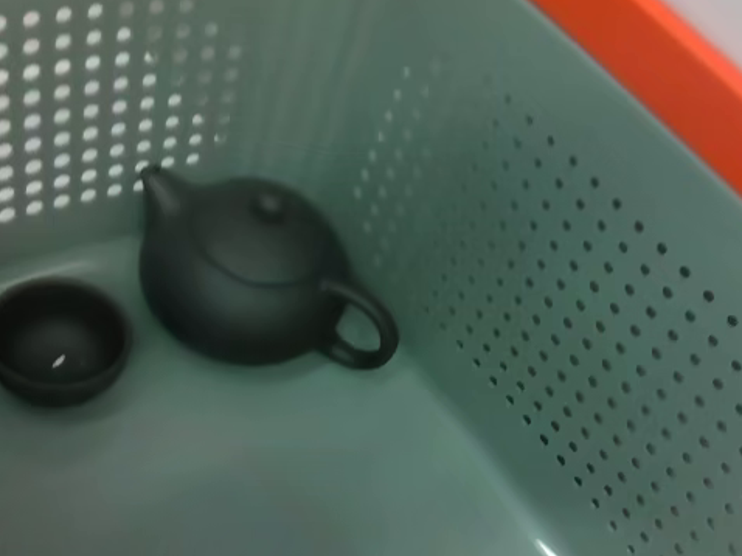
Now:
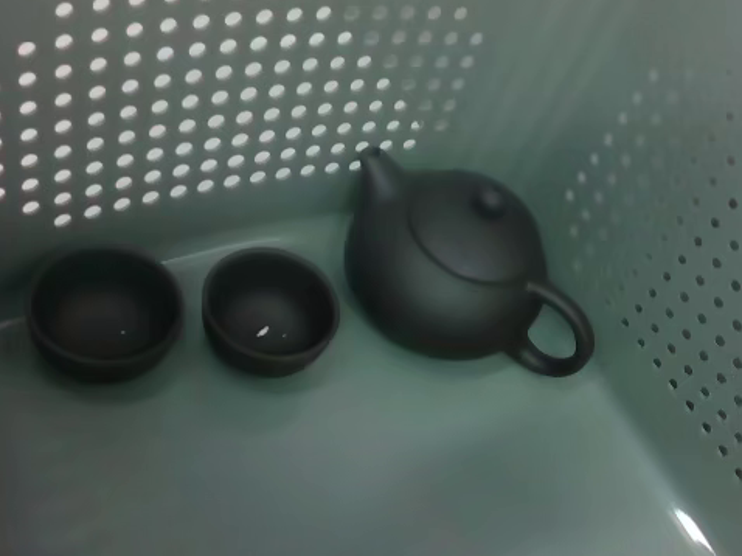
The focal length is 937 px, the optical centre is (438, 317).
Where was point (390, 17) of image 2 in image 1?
[137, 39]
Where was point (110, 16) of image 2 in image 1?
out of view
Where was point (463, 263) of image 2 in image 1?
[251, 270]
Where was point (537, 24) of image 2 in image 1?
[294, 31]
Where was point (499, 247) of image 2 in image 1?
[287, 251]
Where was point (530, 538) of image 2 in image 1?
[346, 527]
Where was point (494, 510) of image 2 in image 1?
[309, 505]
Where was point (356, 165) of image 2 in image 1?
[139, 185]
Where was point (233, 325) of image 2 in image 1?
[21, 359]
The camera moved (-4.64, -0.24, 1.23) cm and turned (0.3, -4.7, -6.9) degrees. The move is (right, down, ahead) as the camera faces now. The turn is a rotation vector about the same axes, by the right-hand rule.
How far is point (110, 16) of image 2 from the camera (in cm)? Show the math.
In image 1: out of view, so can't triangulate
Estimated depth: about 26.4 cm
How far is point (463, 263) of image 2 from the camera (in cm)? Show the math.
In image 1: (251, 270)
Lens distortion: small
Corrected for the turn = (251, 270) rotated by (-0.3, 4.7, 6.9) degrees = (336, 258)
Shift in x = 336 - 463 = -127 px
Pixels from centre = 336 - 438 = -102 px
Depth = (focal length * move right - pixels from centre * move ahead) / shift = (937 * (-4.64) - (-102) * 1.23) / (-127) = (-4347.68 - (-125.46)) / (-127) = -4222.22 / (-127) = 33.2 cm
